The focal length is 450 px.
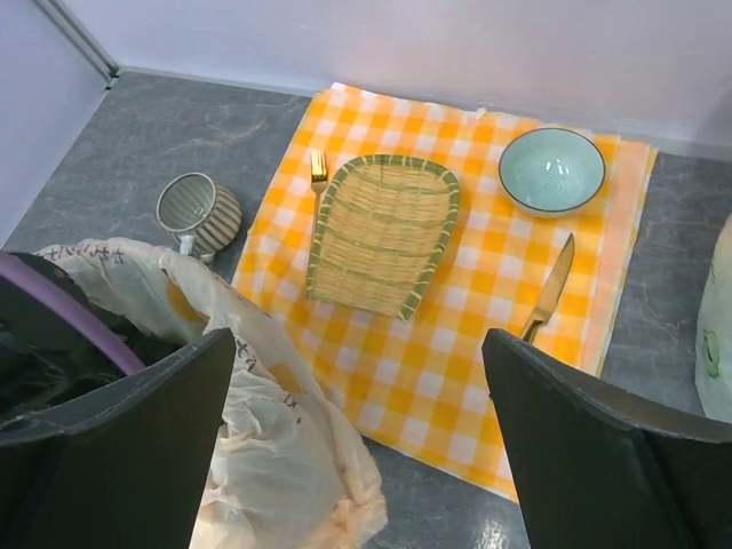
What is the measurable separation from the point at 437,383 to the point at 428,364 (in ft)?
0.08

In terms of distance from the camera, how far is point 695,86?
488 mm

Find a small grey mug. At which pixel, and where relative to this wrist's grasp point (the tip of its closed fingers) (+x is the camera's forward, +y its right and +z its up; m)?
(200, 213), offset (0.458, -0.220, 0.106)

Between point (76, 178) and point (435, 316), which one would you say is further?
point (76, 178)

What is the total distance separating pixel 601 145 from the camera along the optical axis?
0.56 metres

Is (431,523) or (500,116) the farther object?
(500,116)

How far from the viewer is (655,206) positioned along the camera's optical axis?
1.703 ft

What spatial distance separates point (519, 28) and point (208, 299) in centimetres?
45.9

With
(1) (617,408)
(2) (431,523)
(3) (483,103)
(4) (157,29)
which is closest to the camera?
(1) (617,408)

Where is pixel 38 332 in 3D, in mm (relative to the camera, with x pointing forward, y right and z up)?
(203, -149, -26)

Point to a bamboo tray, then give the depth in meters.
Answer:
(383,235), 0.566 meters

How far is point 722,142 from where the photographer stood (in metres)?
0.53

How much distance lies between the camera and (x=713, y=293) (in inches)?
15.36

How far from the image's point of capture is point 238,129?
0.70m

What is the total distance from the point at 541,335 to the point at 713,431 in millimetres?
445

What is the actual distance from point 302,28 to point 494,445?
1.904ft

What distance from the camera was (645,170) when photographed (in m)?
0.53

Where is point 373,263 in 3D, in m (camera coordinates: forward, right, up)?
(0.546, 0.012, 0.015)

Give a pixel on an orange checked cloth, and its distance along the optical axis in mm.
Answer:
(458, 344), 499 mm

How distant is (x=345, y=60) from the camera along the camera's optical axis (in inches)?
25.14
